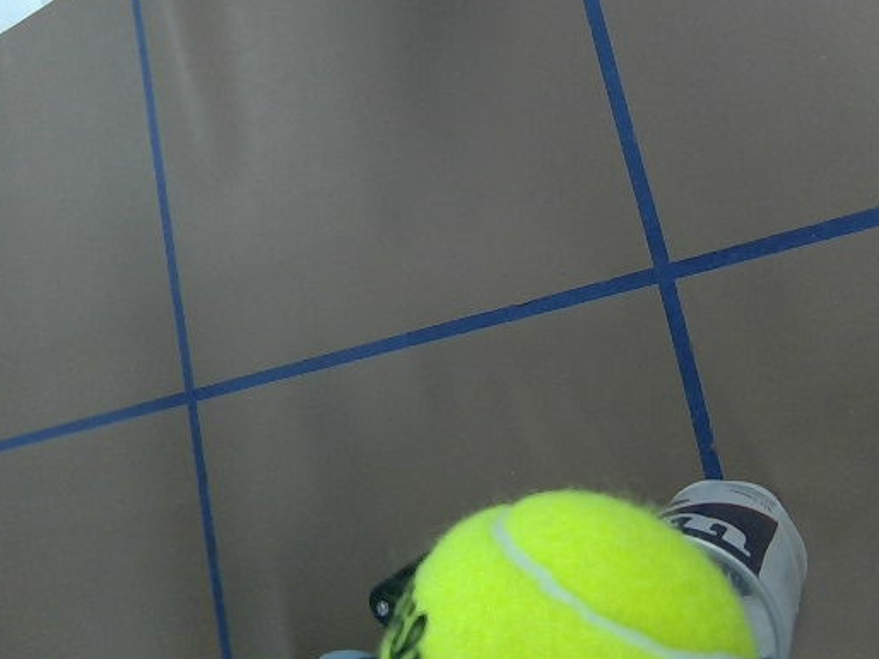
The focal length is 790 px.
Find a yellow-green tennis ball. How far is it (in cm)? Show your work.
Location: (556, 581)
Opposite edges: (412, 582), (727, 582)
Span in the image = 727 − 412 = 315 px
Actual span ≈ 5.9 cm
Distance from the camera = focal length × actual span / span in the image = 790 × 5.9 / 315 = 14.8 cm
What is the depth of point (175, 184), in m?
0.661
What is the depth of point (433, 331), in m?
0.541
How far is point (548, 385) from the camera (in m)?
0.501
